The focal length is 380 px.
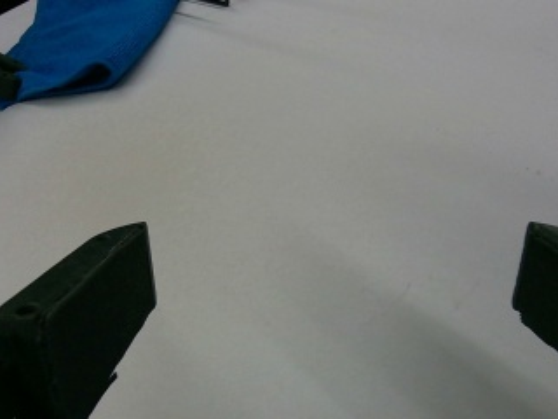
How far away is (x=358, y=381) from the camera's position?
0.427 feet

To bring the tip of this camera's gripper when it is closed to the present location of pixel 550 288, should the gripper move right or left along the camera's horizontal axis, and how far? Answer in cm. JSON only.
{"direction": "right", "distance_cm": 4.3}

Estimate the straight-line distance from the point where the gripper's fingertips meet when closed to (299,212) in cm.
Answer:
7.1

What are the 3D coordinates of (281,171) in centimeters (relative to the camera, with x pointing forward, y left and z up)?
(20.2, -0.2, 2.0)

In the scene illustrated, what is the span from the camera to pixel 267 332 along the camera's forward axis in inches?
5.90

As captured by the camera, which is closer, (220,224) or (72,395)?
(72,395)

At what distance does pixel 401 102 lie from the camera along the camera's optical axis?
8.38 inches

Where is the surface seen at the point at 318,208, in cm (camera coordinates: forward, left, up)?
(18.1, -1.9, 0.0)

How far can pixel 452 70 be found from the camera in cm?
21.9

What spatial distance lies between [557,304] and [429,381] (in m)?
0.063

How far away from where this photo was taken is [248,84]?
26.2 centimetres

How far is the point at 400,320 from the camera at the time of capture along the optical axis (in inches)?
5.48

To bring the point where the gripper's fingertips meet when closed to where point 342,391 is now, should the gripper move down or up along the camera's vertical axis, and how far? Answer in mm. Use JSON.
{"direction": "down", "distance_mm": 56}

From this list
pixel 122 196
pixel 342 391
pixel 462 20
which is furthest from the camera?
pixel 462 20

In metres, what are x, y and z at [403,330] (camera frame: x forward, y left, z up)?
(0.137, -0.046, -0.044)

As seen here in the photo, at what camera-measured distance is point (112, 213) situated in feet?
0.709

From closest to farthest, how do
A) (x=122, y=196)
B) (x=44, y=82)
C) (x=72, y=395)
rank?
1. (x=72, y=395)
2. (x=122, y=196)
3. (x=44, y=82)

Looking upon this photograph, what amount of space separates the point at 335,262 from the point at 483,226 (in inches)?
2.51

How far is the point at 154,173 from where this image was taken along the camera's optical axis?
0.750 ft

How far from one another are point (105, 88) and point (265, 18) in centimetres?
14.3

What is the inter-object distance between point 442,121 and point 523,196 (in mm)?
60

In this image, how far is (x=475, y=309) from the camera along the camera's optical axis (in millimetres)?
134

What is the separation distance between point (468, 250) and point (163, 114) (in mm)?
212

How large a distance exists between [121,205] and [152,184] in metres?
0.021

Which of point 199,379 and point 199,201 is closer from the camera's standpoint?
point 199,379

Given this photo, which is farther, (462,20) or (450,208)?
(462,20)

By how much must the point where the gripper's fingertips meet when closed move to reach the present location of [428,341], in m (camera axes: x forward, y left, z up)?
(0.020, -0.039, -0.041)
